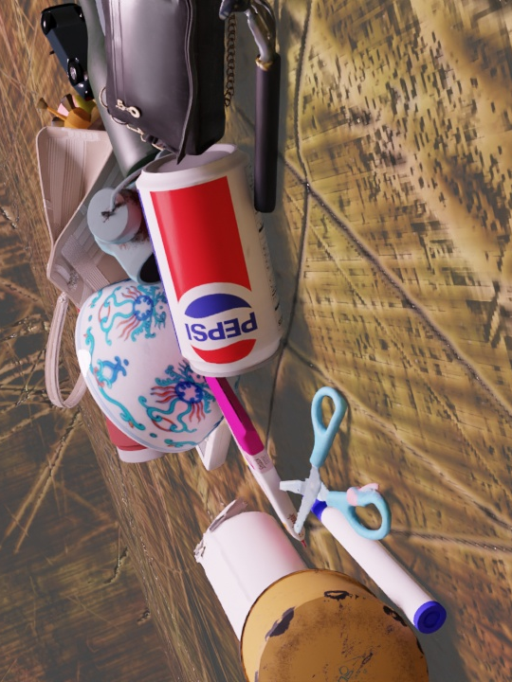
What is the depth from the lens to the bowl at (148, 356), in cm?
65.9
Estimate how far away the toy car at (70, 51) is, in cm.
77.0
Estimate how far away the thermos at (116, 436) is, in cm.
103.6
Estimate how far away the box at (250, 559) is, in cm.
72.9
